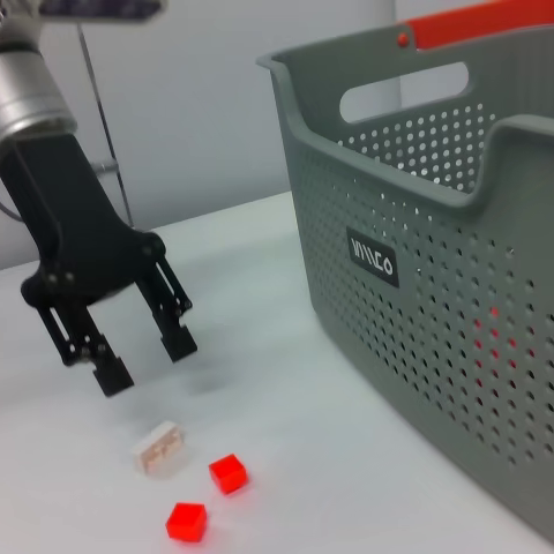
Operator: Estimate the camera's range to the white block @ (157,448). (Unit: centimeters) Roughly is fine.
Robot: About 43 cm
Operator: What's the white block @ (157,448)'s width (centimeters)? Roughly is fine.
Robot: About 2 cm
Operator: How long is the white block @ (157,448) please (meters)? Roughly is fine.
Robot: About 0.04 m
